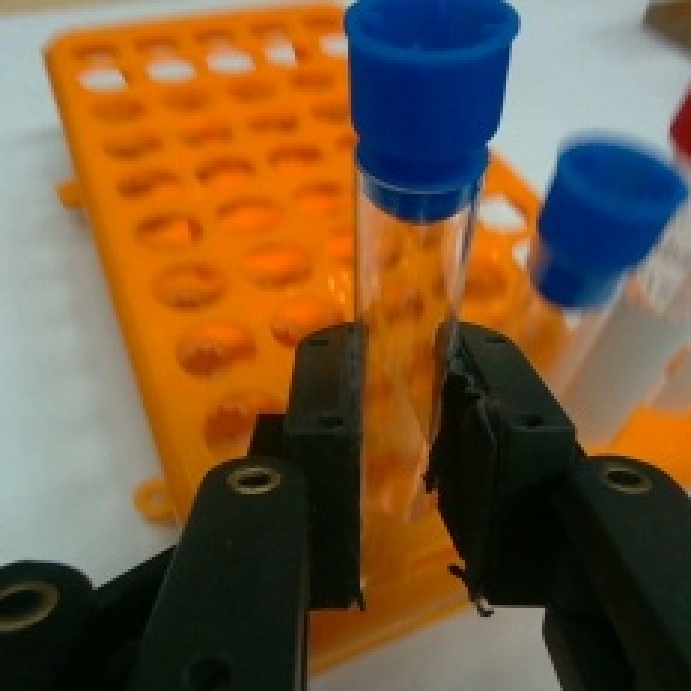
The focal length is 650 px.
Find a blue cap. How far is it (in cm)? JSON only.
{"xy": [618, 189], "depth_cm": 8.2}
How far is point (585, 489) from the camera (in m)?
0.070
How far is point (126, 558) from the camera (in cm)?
16.6
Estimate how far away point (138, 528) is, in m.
0.172
